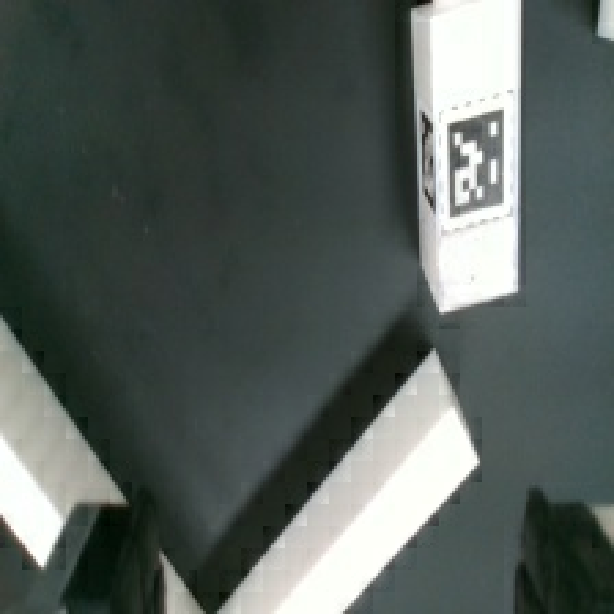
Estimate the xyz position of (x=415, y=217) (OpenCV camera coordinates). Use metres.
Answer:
(0.046, -0.021, 0.191)

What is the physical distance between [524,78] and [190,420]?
17.3 cm

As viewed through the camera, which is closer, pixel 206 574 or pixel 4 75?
pixel 4 75

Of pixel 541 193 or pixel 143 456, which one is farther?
pixel 143 456

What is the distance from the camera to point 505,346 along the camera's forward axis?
205 millimetres

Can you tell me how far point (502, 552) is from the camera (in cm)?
23.2

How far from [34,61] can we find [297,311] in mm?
122

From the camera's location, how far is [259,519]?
8.88 inches

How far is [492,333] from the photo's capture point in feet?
0.668

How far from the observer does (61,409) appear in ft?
0.673

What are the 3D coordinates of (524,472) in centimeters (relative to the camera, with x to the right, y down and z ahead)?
(10.8, 4.9, 22.1)

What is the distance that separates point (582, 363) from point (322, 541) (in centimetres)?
13.3

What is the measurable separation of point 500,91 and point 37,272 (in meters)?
0.195

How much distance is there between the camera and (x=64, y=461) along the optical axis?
0.647 feet

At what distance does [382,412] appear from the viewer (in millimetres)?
206

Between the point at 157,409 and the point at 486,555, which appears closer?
the point at 157,409

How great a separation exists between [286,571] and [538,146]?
6.14 inches

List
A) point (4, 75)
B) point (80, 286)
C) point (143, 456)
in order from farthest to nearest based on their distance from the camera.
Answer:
1. point (143, 456)
2. point (80, 286)
3. point (4, 75)

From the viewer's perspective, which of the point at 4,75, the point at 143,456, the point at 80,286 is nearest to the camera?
the point at 4,75

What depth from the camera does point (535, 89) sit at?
180 mm

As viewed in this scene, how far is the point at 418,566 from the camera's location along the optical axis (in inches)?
9.20

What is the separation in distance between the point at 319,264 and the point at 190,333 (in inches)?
2.47

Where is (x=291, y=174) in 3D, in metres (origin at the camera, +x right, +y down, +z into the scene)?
(-0.008, -0.031, 0.186)
